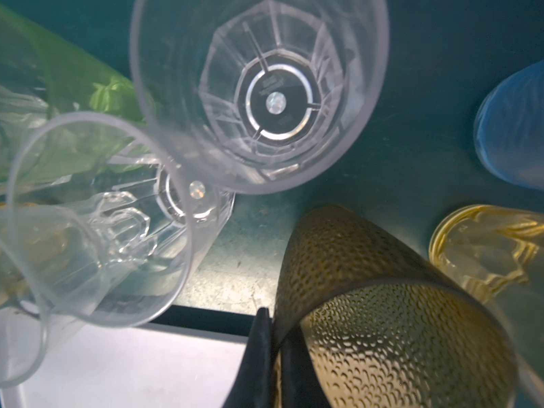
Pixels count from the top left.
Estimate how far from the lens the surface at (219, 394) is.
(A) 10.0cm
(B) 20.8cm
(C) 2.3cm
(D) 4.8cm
B

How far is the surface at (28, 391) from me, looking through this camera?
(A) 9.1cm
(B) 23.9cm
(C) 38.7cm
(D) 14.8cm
B

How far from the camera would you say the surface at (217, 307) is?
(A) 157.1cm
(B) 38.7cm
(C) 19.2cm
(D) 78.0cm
C

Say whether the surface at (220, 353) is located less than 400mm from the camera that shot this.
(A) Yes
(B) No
A

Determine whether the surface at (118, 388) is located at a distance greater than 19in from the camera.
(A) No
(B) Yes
A

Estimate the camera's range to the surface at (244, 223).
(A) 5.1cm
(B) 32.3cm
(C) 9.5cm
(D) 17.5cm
D

